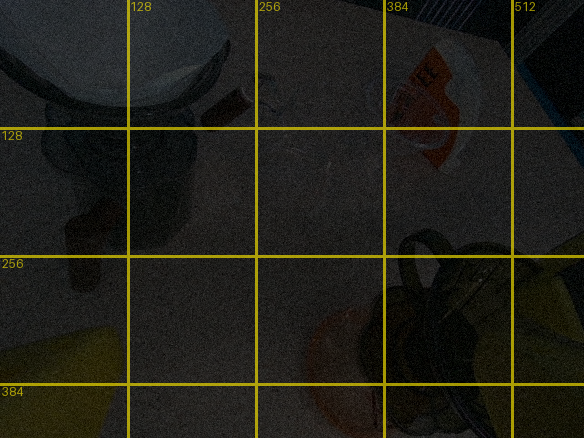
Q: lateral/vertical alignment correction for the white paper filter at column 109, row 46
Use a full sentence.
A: The lateral and vertical move bringing the gripper in line with the white paper filter at column 109, row 46 is 11 cm to the left and 7 cm up.
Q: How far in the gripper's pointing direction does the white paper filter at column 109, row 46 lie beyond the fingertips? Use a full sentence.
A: The gripper's remaining advance to be level with the white paper filter at column 109, row 46 is 16 cm.
